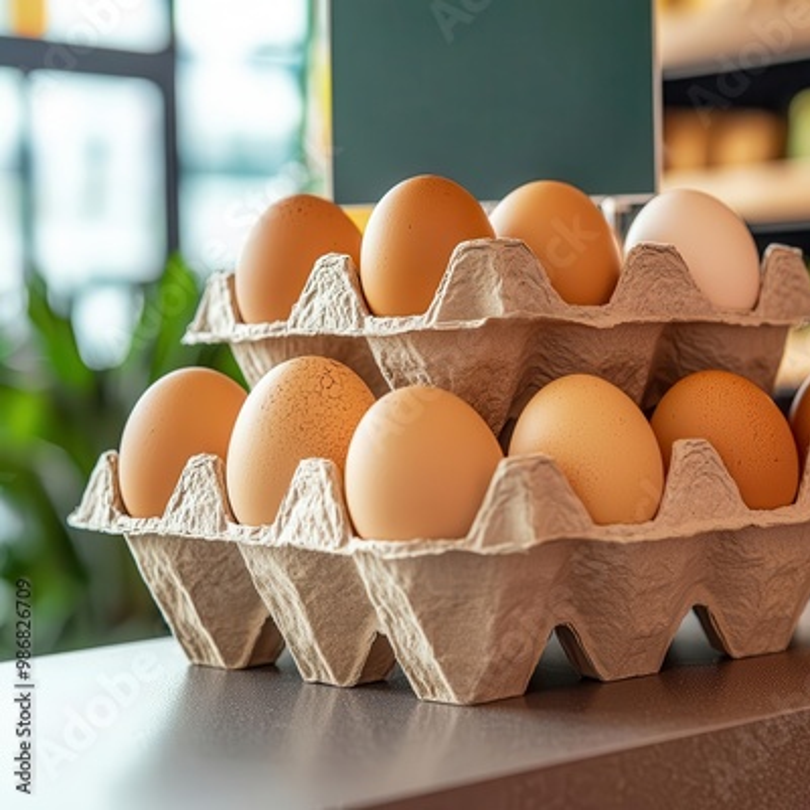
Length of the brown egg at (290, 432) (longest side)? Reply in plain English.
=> End to end, the brown egg at (290, 432) spans about 2.1 inches.
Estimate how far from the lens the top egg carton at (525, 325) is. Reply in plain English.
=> Relative to the camera, the top egg carton at (525, 325) sits at a depth of 28.5 inches.
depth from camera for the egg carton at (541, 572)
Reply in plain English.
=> The camera sees the egg carton at (541, 572) at a depth of 26.9 inches.
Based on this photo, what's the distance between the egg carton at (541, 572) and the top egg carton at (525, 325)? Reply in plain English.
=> The 3D distance between the egg carton at (541, 572) and the top egg carton at (525, 325) comes to 3.2 inches.
